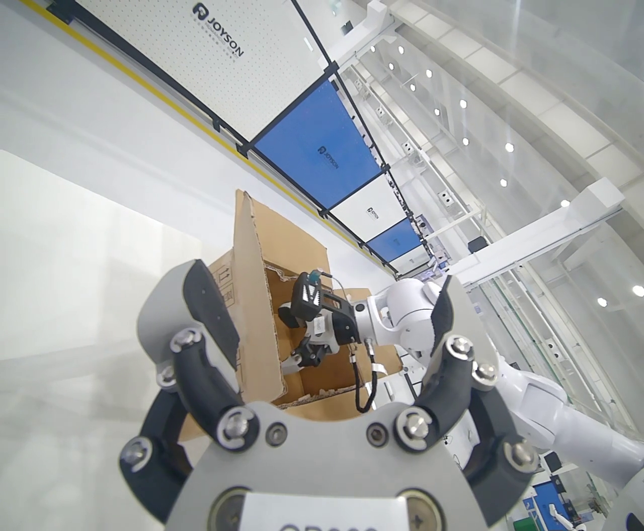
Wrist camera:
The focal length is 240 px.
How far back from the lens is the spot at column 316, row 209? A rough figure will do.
335 cm
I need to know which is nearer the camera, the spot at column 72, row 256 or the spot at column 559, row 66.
The spot at column 72, row 256
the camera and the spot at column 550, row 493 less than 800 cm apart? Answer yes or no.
Yes
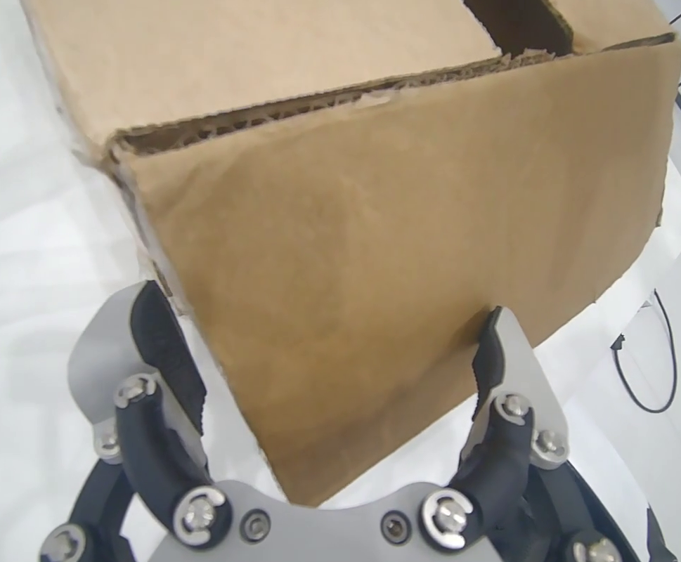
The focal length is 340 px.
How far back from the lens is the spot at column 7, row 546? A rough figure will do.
14 cm
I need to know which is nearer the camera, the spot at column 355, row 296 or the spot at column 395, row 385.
The spot at column 355, row 296
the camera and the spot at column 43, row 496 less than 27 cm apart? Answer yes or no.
Yes
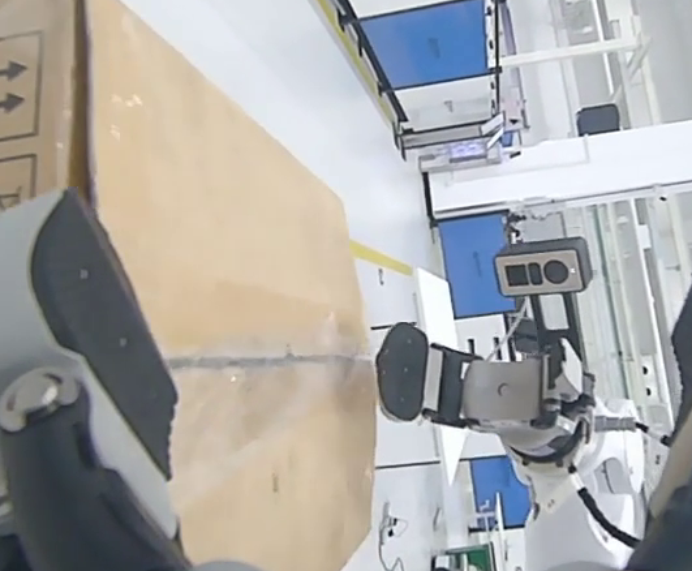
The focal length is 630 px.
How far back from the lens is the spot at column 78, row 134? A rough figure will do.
18 cm
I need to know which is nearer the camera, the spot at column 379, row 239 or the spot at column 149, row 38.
The spot at column 149, row 38
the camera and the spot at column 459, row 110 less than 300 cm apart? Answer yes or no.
No
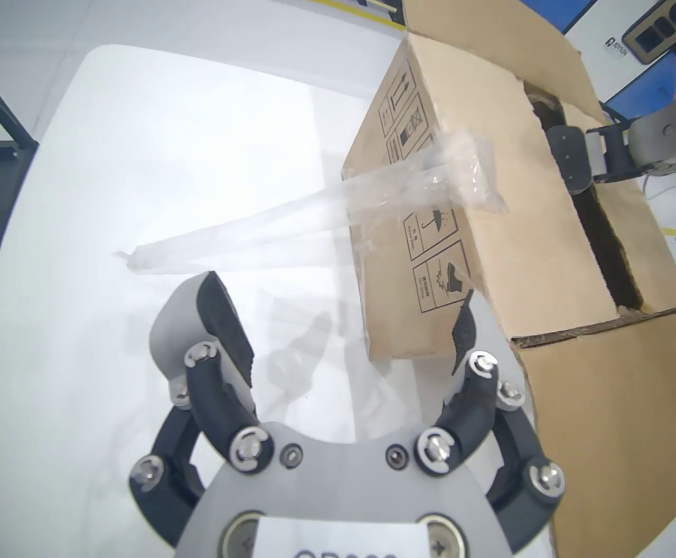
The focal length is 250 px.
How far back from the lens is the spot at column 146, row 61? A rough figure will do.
28 cm
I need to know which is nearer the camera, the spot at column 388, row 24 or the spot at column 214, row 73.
The spot at column 214, row 73
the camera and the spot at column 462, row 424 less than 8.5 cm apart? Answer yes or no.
Yes
